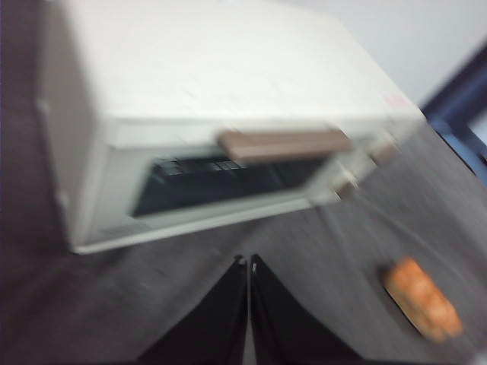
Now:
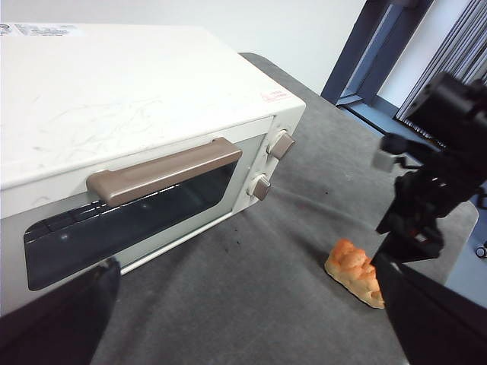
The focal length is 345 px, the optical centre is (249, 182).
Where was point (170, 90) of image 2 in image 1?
[301, 71]
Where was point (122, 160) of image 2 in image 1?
[251, 125]
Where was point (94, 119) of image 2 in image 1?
[236, 80]
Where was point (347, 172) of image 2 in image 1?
[429, 198]
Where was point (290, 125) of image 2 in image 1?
[399, 134]
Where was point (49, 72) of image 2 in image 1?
[204, 26]
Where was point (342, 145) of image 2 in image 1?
[430, 169]
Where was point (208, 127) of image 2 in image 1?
[329, 115]
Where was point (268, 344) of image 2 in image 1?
hidden
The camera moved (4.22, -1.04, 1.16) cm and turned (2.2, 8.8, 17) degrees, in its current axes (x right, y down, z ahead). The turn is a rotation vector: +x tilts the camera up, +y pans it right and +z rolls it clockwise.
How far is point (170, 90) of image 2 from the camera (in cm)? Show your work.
In image 1: (301, 71)
Lens distortion: small
Corrected for the turn = (301, 71) rotated by (-2.2, -8.8, -17) degrees = (216, 83)
Shift in x = 216 - 170 = 46 px
Pixels from centre = 216 - 249 = -33 px
Depth = (focal length * move right - pixels from centre * move ahead) / shift = (345 * 4.22 - (-33) * 1.16) / 46 = (1455.9 - (-38.28)) / 46 = 1494.18 / 46 = 32.5 cm
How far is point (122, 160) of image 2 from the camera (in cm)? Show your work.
In image 1: (251, 125)
Lens distortion: small
Corrected for the turn = (251, 125) rotated by (-2.2, -8.8, -17) degrees = (183, 147)
Shift in x = 183 - 122 = 61 px
Pixels from centre = 183 - 249 = -66 px
Depth = (focal length * move right - pixels from centre * move ahead) / shift = (345 * 4.22 - (-66) * 1.16) / 61 = (1455.9 - (-76.56)) / 61 = 1532.46 / 61 = 25.1 cm
